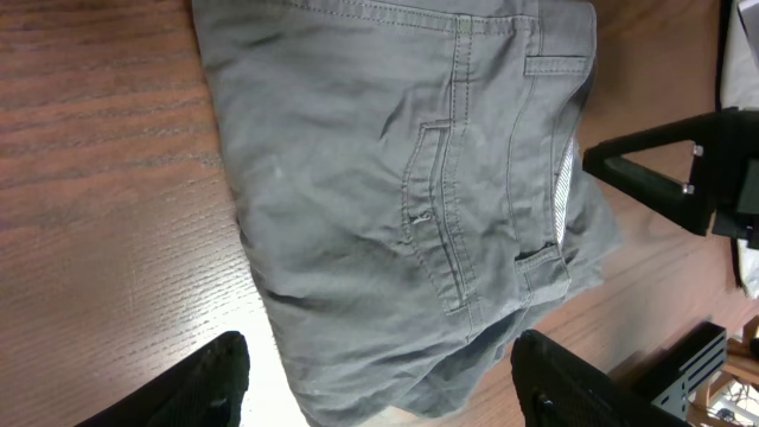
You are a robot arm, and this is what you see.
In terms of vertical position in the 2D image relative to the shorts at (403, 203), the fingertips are further down.
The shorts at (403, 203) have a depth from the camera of 9.9 in.
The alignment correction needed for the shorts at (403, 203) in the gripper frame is 0.6 in to the right and 1.3 in down.
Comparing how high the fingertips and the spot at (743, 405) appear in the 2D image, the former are higher.
